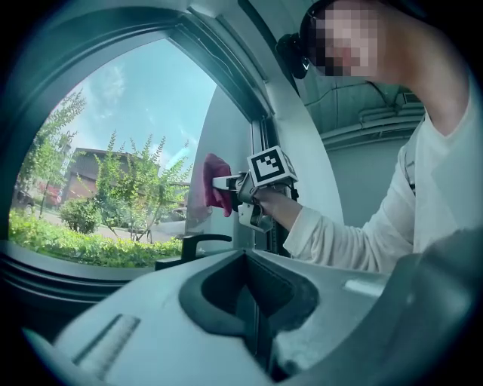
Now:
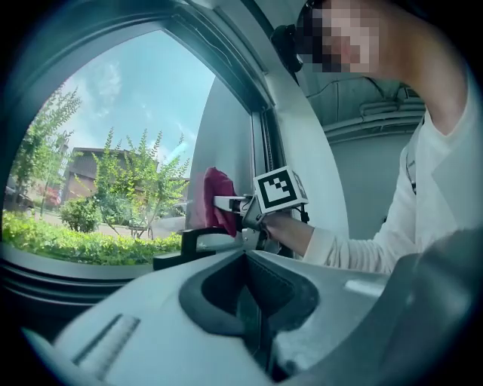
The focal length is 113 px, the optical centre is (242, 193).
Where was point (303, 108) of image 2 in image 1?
[301, 117]
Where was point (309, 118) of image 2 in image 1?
[307, 126]
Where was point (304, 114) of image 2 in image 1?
[302, 122]
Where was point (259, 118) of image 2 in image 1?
[259, 127]
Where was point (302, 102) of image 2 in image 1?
[300, 111]
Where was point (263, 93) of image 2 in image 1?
[262, 102]
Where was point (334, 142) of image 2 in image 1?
[332, 149]
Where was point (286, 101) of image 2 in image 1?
[285, 109]
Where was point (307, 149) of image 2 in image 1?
[305, 157]
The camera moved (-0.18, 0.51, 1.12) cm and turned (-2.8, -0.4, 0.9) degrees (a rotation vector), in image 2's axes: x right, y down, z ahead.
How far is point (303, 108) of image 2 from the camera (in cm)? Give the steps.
Match in image 1: (301, 117)
Lens distortion: too large to triangulate
Depth ~ 52.6 cm
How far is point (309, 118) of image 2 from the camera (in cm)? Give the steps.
Match in image 1: (307, 126)
Lens distortion: too large to triangulate
Depth ~ 49.5 cm
